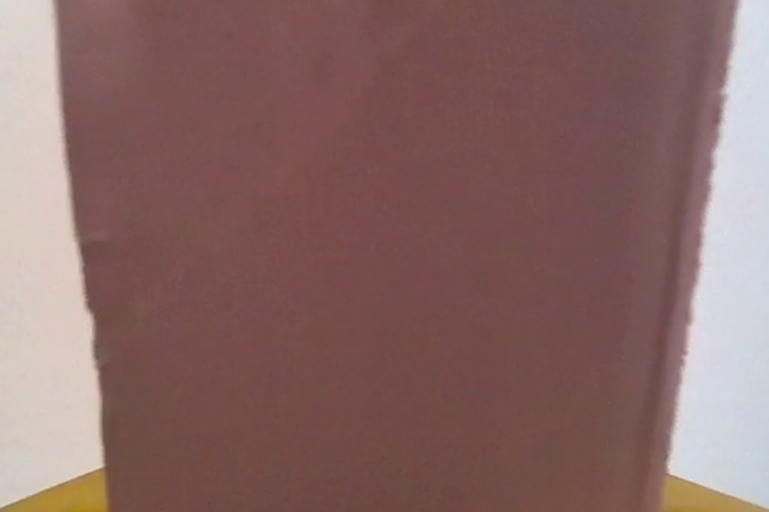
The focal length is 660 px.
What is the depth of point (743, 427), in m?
0.416
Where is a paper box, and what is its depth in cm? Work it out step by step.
Position in the image: (393, 248)
Opposite edges: (74, 214), (702, 214)
Size in pixels = 702 - 74 = 628 px
Real size ≈ 4.9 cm
Distance from the camera = focal length × real size / size in pixels = 660 × 4.9 / 628 = 5.1 cm
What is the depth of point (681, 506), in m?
0.068
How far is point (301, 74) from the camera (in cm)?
4.9
